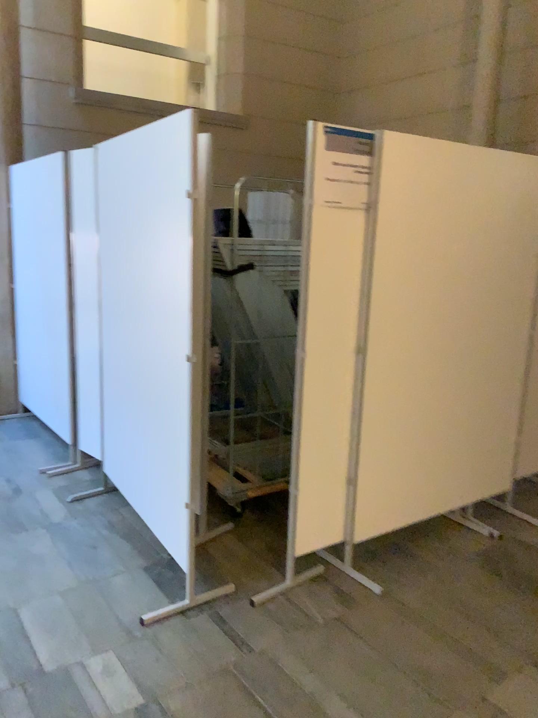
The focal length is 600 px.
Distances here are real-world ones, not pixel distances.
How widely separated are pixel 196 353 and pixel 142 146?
0.90 metres

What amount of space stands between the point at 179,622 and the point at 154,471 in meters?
0.66

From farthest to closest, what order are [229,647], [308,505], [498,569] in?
[498,569] → [308,505] → [229,647]

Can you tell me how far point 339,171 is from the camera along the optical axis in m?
2.35

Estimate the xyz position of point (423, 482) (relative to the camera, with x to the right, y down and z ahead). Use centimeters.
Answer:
(78, 66, 300)

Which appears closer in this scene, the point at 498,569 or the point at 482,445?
the point at 498,569

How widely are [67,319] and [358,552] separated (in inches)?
85.7

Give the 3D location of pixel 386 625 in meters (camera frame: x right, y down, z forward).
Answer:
(0.47, 1.08, 2.36)

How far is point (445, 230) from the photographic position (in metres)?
2.73

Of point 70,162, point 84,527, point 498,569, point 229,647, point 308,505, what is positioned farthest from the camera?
point 70,162

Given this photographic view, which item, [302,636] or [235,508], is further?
[235,508]

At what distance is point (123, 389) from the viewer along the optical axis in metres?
3.01

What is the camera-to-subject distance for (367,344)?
8.47ft

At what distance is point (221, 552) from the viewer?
112 inches

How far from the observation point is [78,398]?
12.3ft

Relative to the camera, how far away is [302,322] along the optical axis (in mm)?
2436

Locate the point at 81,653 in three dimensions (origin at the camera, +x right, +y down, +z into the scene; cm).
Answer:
(-67, 109, 215)

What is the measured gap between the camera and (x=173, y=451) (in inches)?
101

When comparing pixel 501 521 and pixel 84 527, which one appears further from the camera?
pixel 501 521

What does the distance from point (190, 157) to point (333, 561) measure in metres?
1.89

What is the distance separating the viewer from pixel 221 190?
2740 mm

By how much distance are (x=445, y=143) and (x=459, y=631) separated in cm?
205

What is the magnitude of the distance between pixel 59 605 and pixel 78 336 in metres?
1.69
